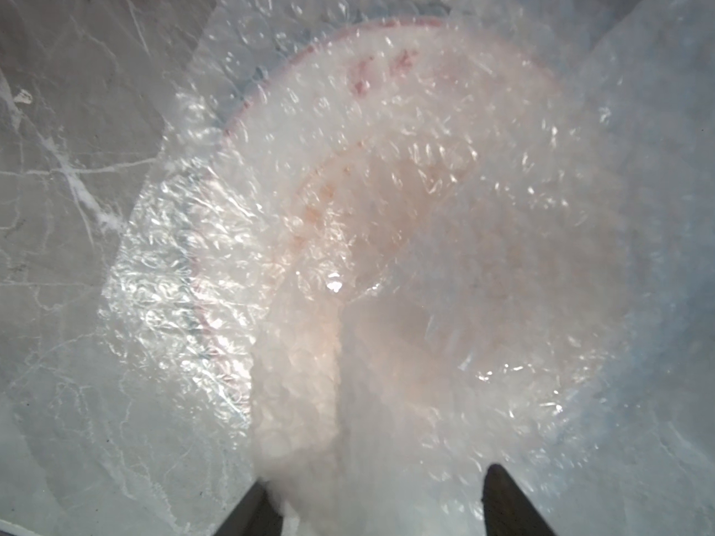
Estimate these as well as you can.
For this image, determine the depth of the point at (639,413).
Options: 16.2 cm | 30.5 cm
16.2 cm
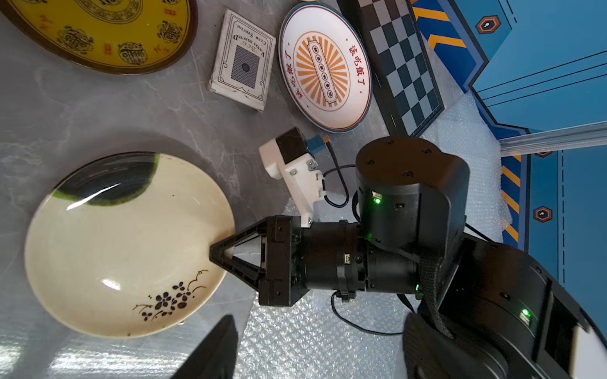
For this image, determine the depth of the point at (173,241).
Options: 15.4 cm | 27.3 cm | 8.7 cm
27.3 cm
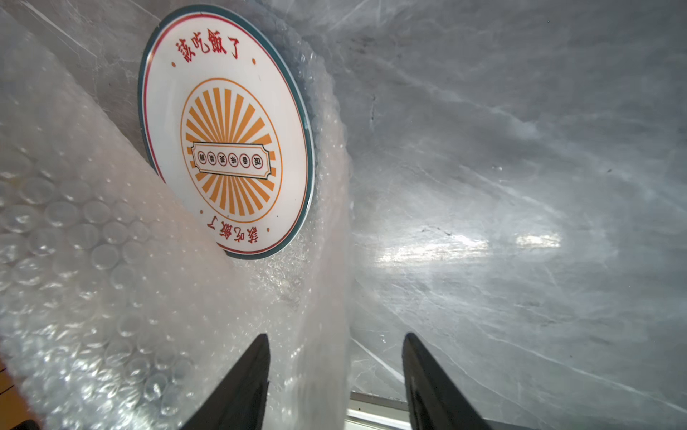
For this image, determine the depth of the point at (174,153).
Options: 11.8 cm | 24.0 cm
24.0 cm
